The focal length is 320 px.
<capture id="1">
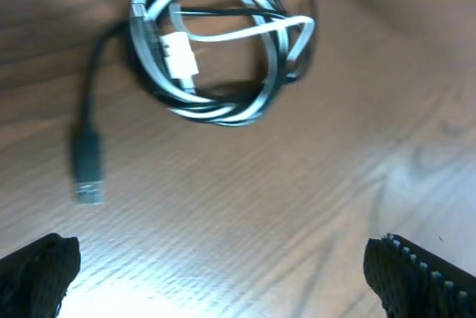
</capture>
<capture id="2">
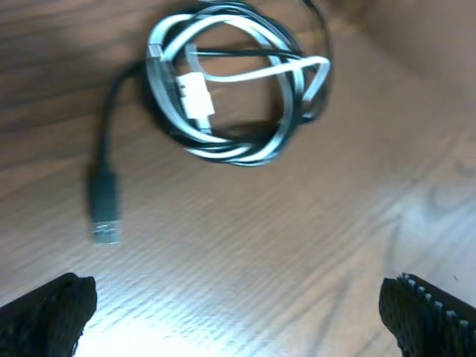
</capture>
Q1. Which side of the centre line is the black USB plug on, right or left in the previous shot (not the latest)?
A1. left

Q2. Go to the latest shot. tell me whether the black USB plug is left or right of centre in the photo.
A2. left

